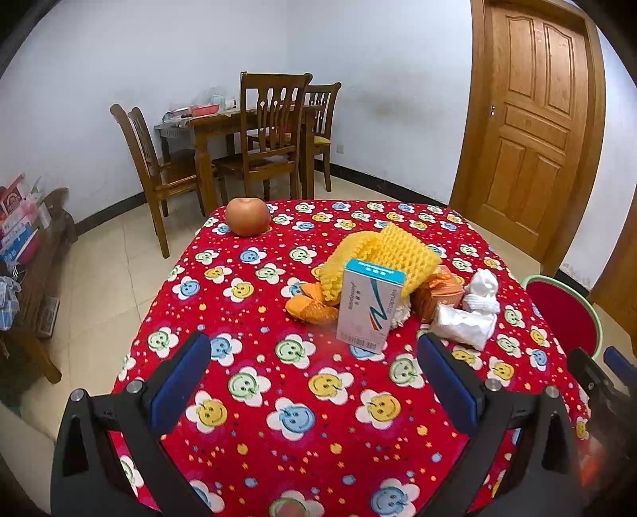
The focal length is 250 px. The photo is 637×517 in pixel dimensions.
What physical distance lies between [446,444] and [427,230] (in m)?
0.37

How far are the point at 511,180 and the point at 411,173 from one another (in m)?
0.82

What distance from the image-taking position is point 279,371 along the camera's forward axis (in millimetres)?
209

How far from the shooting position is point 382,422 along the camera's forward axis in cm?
16.7

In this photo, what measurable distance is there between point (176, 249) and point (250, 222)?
4.056 feet

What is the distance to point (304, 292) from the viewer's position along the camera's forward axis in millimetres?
284

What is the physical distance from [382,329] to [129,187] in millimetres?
2534

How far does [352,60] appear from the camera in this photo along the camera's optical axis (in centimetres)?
152.1

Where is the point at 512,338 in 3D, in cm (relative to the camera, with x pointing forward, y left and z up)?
(22.3, -24.8, -9.5)

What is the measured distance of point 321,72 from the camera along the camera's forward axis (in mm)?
1793

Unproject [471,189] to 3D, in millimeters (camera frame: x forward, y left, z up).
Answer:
(1569, -1216, 571)

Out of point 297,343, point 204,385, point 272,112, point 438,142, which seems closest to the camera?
point 204,385

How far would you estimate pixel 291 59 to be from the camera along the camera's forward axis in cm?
192.0

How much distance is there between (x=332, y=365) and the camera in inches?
8.55

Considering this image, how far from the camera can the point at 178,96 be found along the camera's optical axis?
155.9cm

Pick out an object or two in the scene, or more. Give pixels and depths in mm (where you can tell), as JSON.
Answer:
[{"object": "box", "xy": [369, 304], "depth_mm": 200}, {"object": "bin", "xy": [563, 316]}, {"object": "orange peel", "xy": [312, 308], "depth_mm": 240}, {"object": "white wad", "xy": [463, 326], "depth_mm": 210}, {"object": "yellow net", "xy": [388, 248]}, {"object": "apple", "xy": [248, 216], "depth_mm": 375}]

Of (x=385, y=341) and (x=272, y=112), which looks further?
(x=272, y=112)

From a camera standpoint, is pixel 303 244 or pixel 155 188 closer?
pixel 303 244
